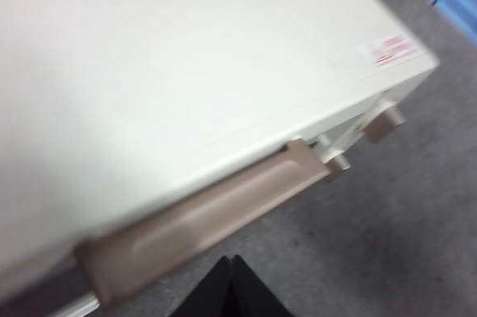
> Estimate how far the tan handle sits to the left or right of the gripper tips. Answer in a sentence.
It's 1.5 centimeters left.
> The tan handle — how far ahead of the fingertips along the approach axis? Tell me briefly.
About 4.8 centimeters.
